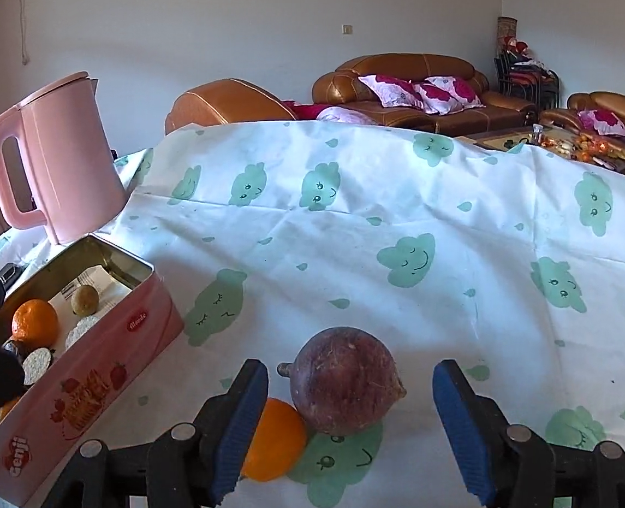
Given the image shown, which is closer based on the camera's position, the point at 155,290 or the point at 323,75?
the point at 155,290

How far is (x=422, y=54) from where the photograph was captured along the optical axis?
2.674m

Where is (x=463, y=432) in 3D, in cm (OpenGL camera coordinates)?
(4.0, -4.8, -7.5)

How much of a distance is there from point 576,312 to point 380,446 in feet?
0.544

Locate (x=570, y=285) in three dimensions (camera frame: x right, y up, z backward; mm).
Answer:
(196, -21, -199)

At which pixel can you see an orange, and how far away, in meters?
(274, 442), 0.121 meters

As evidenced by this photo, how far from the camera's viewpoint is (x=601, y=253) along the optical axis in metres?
0.224

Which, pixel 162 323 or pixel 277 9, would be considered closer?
pixel 162 323

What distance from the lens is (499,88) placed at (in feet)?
11.010

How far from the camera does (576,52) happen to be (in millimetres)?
2449

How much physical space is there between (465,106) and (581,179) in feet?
8.969

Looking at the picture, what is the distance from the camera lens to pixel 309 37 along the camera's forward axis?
7.606ft

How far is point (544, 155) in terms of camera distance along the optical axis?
26.9cm

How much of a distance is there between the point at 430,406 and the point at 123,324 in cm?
18.0

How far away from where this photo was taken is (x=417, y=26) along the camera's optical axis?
2.690 metres

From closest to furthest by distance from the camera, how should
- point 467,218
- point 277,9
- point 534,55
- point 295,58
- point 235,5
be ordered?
point 467,218
point 235,5
point 277,9
point 295,58
point 534,55

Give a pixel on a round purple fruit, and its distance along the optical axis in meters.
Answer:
(344, 381), 0.125 meters

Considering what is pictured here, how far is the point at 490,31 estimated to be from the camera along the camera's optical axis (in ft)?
10.278

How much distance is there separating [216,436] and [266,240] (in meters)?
0.235
